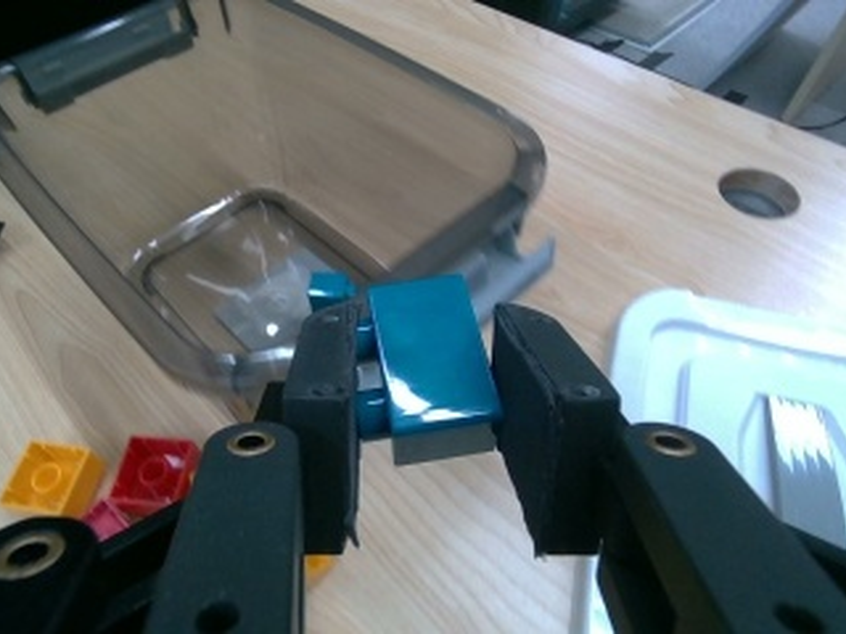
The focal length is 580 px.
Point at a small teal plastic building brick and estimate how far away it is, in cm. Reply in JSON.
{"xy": [440, 389], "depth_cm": 9.6}
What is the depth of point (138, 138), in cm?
33.3
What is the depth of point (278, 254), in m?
0.362
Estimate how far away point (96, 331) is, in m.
0.335
